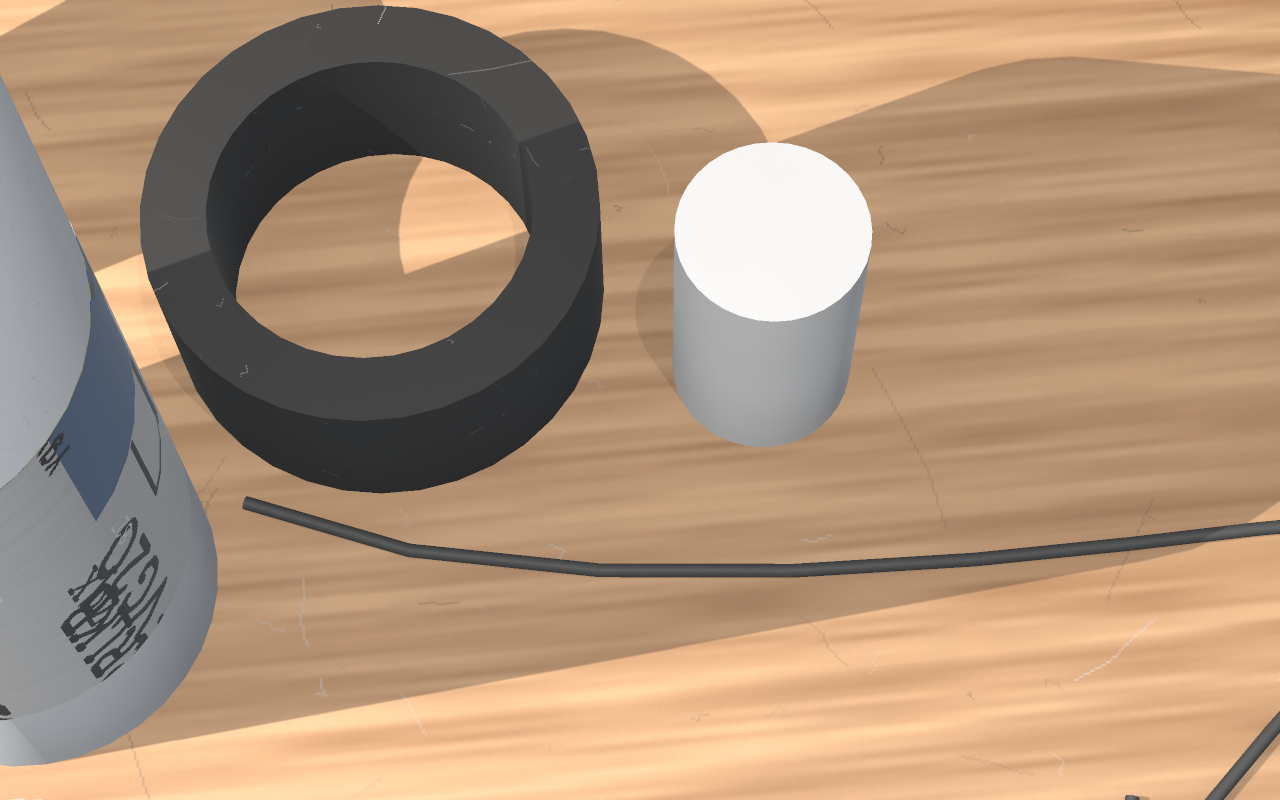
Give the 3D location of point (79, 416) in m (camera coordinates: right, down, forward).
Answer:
(-0.104, 0.003, 0.499)

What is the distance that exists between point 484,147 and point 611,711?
142 millimetres

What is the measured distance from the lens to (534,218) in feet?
2.044

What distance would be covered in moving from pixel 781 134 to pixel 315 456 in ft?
0.485

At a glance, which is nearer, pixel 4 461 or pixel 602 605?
pixel 4 461

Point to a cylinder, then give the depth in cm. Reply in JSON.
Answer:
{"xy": [767, 291], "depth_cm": 58.5}

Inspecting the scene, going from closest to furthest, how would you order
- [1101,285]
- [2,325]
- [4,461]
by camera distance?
[2,325] → [4,461] → [1101,285]

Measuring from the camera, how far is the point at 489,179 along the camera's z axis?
676 mm

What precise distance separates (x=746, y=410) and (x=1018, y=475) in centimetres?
7.0

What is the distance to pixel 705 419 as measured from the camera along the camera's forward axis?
0.650m

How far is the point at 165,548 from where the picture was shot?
58.1 centimetres

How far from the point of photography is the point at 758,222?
0.591 m

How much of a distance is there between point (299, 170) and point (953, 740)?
214 millimetres

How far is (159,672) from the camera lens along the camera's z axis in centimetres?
61.5

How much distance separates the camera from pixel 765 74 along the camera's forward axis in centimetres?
69.1

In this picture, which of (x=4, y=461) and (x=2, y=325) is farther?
(x=4, y=461)

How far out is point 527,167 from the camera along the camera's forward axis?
630 millimetres

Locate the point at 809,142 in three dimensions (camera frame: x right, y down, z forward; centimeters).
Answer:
(4.3, -6.5, 68.4)
